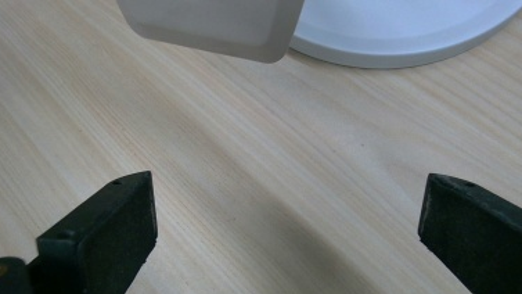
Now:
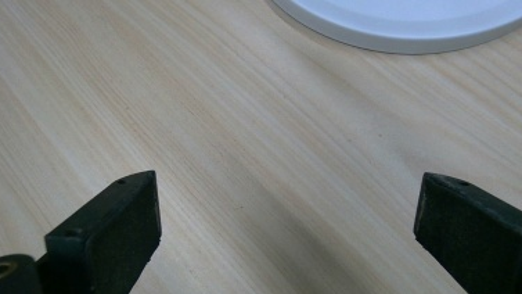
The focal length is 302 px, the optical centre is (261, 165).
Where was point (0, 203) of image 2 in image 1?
[1, 224]
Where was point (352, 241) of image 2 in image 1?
[341, 247]
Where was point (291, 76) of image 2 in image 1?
[277, 94]
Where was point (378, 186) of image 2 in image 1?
[363, 193]
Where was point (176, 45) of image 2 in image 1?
[168, 68]
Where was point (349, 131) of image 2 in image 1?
[333, 142]
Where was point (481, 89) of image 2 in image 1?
[453, 98]
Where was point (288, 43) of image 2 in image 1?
[273, 63]
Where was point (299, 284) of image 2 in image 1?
[292, 291]
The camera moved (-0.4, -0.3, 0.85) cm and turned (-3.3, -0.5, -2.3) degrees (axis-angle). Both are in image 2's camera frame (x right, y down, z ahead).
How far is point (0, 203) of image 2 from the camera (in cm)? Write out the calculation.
In image 1: (1, 224)
Lens distortion: small
Corrected for the turn = (1, 224) rotated by (3.3, 0.5, 2.3) degrees = (6, 196)
Shift in y = 196 − 203 = -7 px, too small to triangulate
Estimated depth ≈ 16.9 cm
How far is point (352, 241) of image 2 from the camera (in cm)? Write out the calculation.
In image 1: (341, 247)
Lens distortion: small
Corrected for the turn = (341, 247) rotated by (3.3, 0.5, 2.3) degrees = (340, 232)
Shift in x = 340 − 352 = -12 px
Pixels from centre = 340 − 261 = 79 px
Depth = (focal length × move right − pixels from centre × move ahead) ÷ shift = (302 × (-0.4) − 79 × 0.85) ÷ (-12) = (-120.8 − 67.15) ÷ (-12) = -187.95 ÷ (-12) = 15.7 cm
